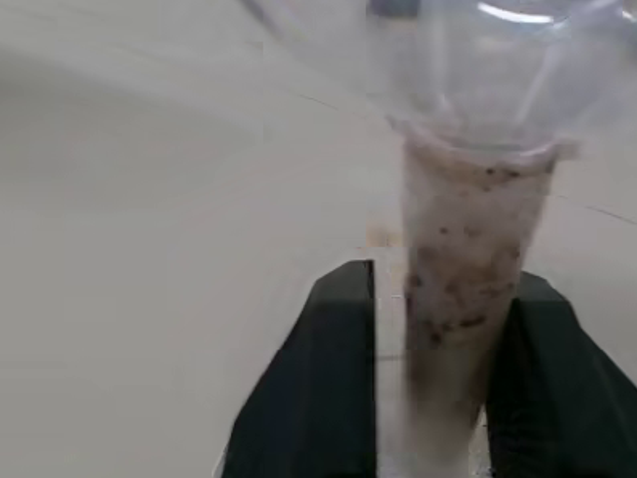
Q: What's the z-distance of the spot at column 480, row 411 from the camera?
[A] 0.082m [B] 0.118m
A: [A] 0.082m
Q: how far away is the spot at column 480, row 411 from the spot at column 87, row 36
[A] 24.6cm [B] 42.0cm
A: [A] 24.6cm
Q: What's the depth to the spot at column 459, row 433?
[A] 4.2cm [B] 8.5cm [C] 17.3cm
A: [B] 8.5cm
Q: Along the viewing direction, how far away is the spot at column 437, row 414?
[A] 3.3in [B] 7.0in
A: [A] 3.3in
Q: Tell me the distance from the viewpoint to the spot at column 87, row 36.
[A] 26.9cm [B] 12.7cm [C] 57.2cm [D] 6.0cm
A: [A] 26.9cm
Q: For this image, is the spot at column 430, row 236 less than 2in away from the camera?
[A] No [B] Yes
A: [A] No
